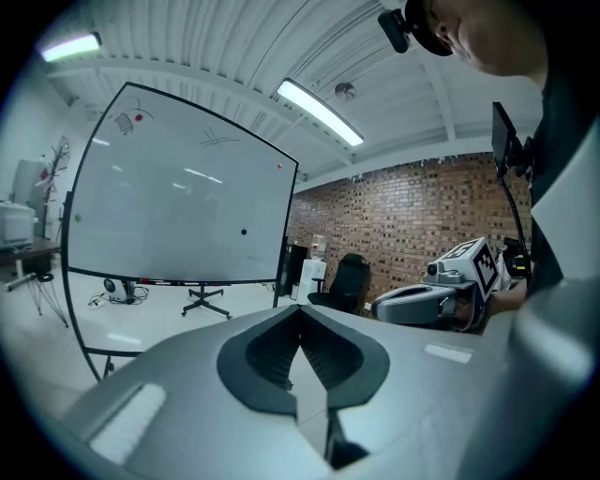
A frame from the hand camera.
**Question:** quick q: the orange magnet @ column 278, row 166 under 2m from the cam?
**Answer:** yes

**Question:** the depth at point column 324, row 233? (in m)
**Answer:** 2.73

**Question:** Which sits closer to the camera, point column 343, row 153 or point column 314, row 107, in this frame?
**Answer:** point column 314, row 107

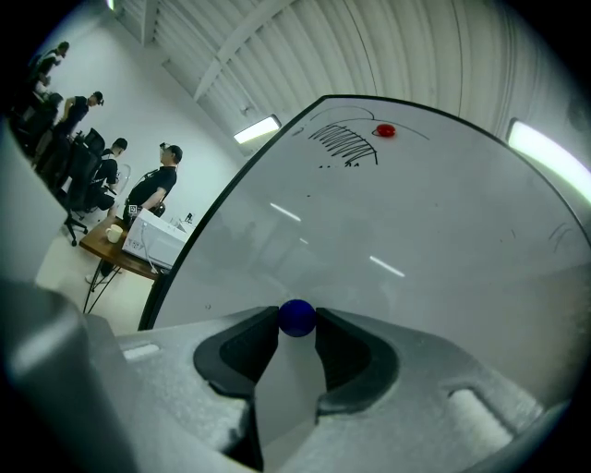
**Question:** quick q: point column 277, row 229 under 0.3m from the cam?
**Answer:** yes

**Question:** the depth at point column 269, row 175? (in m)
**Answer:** 0.20

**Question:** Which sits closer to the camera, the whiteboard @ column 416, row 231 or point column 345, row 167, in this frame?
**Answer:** whiteboard @ column 416, row 231

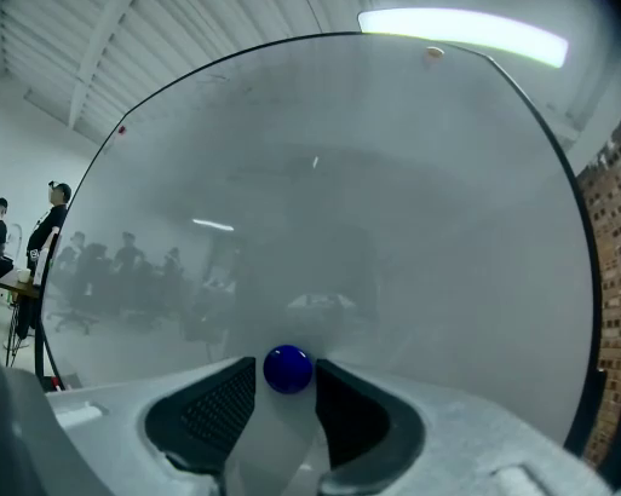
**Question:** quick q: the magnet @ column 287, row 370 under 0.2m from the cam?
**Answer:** yes

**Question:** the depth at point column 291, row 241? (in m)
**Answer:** 0.13

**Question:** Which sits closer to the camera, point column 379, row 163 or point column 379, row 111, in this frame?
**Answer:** point column 379, row 163

